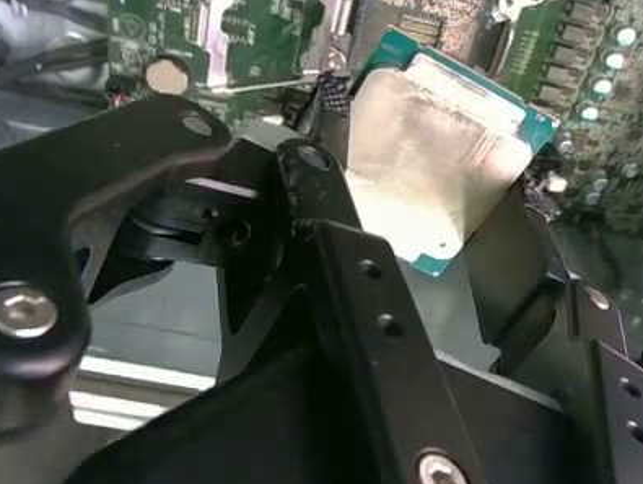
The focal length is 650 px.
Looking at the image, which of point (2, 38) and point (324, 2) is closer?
point (324, 2)

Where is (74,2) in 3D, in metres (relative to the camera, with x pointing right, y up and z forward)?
(-0.120, 0.116, 0.317)

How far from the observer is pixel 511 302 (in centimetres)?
12.9

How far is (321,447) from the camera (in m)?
0.069

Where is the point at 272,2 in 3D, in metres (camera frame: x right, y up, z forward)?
(-0.022, 0.109, 0.291)

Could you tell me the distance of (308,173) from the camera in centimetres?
10.8

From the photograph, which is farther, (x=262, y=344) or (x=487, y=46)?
(x=487, y=46)

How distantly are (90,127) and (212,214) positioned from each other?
0.024 metres

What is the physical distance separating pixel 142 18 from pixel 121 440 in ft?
0.907

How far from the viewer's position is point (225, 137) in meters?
0.107

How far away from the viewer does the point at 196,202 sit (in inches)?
4.11

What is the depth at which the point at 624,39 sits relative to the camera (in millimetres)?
275

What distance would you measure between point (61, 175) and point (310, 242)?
0.033 m

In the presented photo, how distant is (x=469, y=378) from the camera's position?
0.087 metres

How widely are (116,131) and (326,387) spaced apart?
0.048 meters

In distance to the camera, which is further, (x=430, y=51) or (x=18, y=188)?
(x=430, y=51)

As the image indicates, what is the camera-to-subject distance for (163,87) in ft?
1.047

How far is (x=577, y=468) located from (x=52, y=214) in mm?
70

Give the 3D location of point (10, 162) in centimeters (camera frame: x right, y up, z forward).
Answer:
(-3.7, 1.0, 8.0)

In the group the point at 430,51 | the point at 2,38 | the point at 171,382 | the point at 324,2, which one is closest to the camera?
the point at 430,51

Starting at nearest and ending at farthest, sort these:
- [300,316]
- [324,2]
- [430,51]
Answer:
[300,316] < [430,51] < [324,2]

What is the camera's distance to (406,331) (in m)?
0.079

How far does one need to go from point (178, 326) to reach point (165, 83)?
5.13 inches
